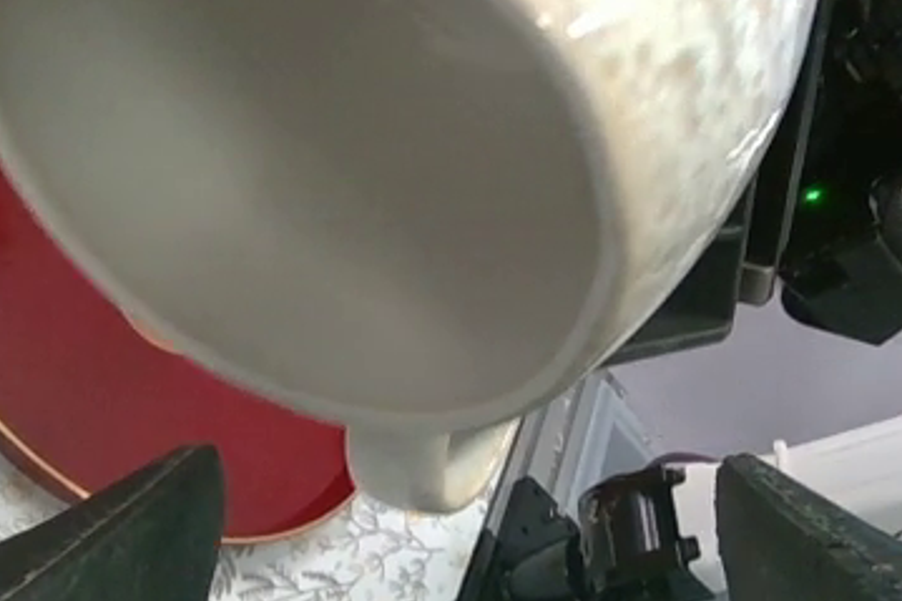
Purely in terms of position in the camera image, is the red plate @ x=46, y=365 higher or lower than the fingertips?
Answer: higher
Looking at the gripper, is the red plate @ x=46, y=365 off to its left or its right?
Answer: left
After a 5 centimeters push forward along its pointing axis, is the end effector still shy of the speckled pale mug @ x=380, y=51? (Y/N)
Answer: N
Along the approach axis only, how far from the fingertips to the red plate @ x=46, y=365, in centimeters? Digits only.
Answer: 21.5
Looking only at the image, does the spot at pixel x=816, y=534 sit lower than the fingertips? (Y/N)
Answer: Y
